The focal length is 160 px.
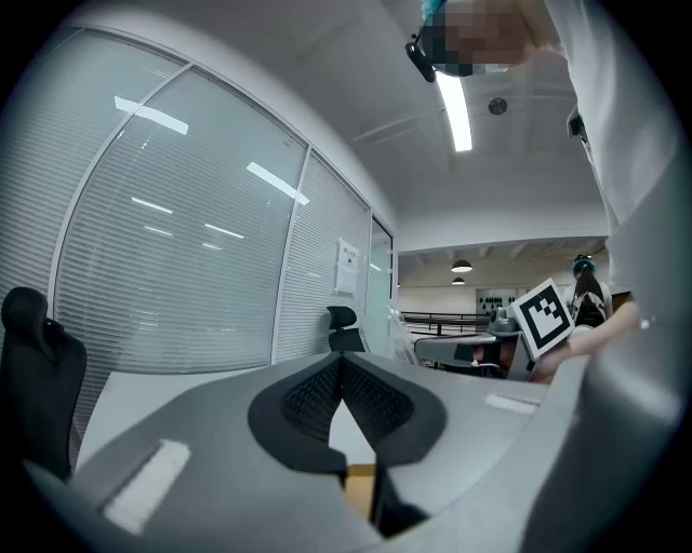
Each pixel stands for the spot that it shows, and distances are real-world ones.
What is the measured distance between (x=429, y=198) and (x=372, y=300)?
223.7cm

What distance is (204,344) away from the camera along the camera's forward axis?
567mm

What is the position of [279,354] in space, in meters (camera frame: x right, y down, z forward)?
(-0.395, 0.494, 0.895)

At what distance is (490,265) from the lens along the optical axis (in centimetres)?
416.8

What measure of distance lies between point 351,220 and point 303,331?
3.806ft

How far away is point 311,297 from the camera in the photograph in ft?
3.770

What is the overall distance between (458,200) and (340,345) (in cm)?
296.8

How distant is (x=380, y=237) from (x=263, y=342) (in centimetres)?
203.3

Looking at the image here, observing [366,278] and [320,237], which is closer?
[320,237]

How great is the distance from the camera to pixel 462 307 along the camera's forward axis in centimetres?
431.9

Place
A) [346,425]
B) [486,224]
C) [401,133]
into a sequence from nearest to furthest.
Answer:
[346,425]
[401,133]
[486,224]

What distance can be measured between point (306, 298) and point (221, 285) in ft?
1.842

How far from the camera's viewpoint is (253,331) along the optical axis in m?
0.775

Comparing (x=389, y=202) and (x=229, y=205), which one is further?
(x=389, y=202)

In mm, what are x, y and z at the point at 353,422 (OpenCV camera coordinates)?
(28, 484, 419)

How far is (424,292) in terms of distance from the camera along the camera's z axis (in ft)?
16.248

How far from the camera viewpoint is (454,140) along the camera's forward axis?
1398 mm

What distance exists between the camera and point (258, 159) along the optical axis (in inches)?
31.09

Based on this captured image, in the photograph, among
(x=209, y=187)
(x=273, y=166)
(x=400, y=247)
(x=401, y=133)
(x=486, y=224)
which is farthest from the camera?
(x=400, y=247)

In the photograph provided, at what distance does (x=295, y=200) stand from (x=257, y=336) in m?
0.885

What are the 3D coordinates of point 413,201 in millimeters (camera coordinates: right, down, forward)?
(1333, -1401, 2864)

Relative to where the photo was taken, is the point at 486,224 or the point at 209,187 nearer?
the point at 209,187

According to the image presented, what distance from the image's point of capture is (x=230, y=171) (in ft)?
2.179
